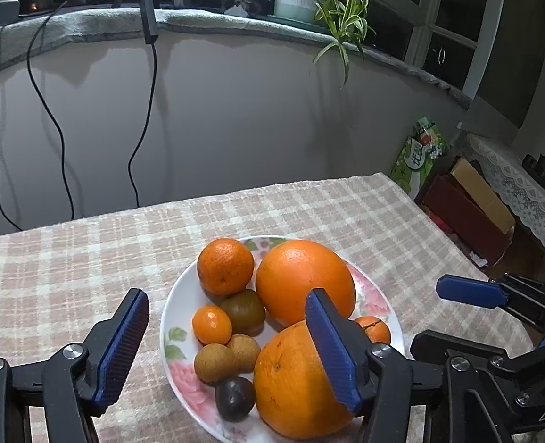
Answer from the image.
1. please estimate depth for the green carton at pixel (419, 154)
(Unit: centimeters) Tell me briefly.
The depth is 76.6 centimetres.
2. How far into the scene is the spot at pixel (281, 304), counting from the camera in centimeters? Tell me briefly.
18.8 centimetres or so.
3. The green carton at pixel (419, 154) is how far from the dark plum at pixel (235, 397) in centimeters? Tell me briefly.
That's roughly 83.1 centimetres.
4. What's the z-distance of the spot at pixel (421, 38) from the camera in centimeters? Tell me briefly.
Somewhere near 152.2 centimetres.
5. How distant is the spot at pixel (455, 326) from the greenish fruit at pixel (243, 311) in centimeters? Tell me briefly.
24.5 centimetres or so.
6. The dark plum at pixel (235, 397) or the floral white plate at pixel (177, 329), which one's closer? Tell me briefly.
The dark plum is nearer the lens.
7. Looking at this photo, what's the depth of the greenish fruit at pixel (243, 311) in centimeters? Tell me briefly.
Somewhere near 19.0 centimetres.
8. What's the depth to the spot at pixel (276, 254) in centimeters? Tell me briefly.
Close to 20.1 centimetres.
